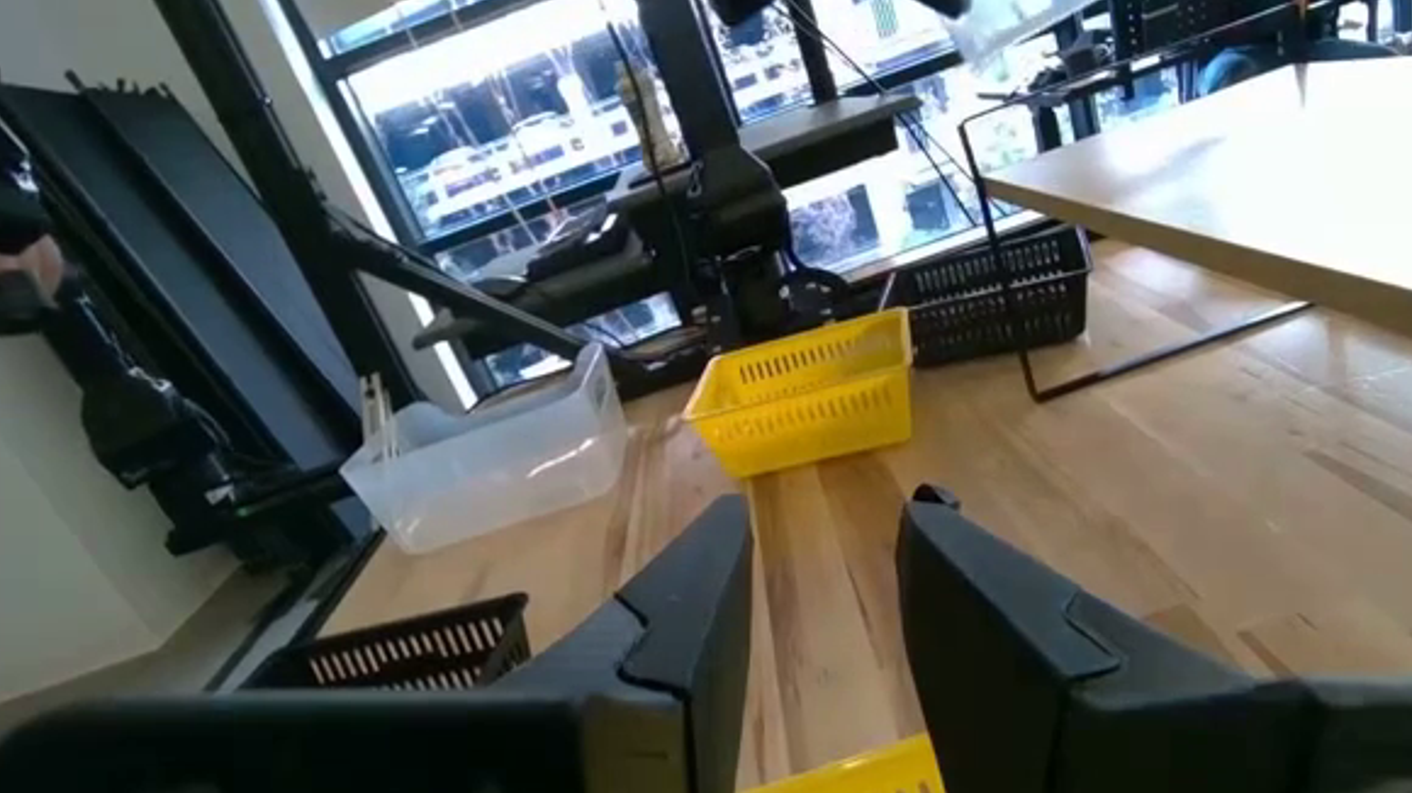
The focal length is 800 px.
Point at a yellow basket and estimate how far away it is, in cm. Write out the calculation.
Location: (802, 400)
Opposite edges: (693, 423), (907, 373)
Size in pixels = √((907 - 693)² + (423 - 373)²) = 220 px
Real size ≈ 14.1 cm
Depth = focal length × real size / size in pixels = 800 × 14.1 / 220 = 51.3 cm
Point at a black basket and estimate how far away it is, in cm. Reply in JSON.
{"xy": [451, 648], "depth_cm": 38.6}
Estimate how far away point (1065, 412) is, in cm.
48.0
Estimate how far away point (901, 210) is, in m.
3.243
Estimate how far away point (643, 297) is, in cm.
111.2
